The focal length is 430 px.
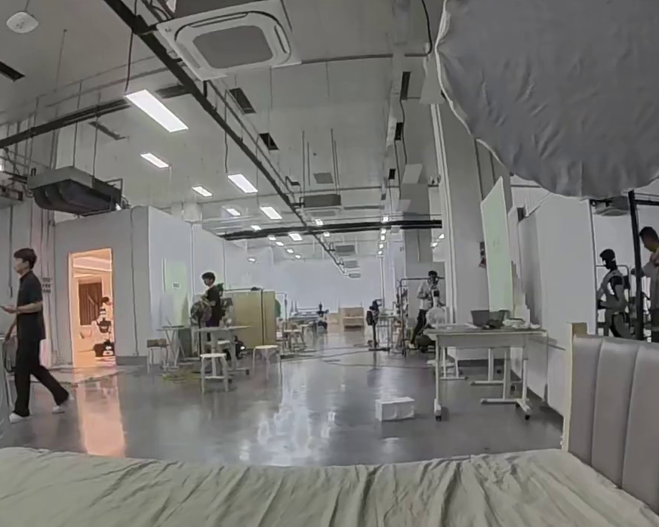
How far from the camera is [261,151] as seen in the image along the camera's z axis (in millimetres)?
8127

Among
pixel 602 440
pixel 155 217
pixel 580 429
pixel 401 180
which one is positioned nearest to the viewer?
pixel 602 440

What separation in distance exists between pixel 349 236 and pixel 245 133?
2697mm

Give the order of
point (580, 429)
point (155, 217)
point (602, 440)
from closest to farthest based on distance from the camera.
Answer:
point (602, 440)
point (580, 429)
point (155, 217)

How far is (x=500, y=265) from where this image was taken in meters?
4.226

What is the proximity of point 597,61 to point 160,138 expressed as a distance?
25.080 ft

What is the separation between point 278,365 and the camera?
632.1 cm

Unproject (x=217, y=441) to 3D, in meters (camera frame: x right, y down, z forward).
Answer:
(-0.828, 1.307, 2.904)

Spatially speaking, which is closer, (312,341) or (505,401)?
(505,401)

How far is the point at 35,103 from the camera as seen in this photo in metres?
5.854

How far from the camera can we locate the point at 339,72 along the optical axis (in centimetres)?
682.1

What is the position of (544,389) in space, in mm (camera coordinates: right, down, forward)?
(1901, 1014, 3348)

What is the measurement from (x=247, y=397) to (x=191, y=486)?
3560mm

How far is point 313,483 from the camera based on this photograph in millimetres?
1006

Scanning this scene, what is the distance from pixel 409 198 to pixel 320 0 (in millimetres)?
3953

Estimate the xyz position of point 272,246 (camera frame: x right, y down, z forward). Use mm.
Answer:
(-1068, -330, 8022)

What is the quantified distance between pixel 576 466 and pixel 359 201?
7.509 meters

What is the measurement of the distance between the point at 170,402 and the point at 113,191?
4616mm

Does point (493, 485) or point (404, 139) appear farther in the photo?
point (404, 139)

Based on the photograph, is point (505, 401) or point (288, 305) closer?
point (505, 401)

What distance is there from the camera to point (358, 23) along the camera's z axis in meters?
5.698

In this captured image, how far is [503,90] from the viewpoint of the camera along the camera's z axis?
1199 millimetres

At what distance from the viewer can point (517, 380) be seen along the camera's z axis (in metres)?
4.181
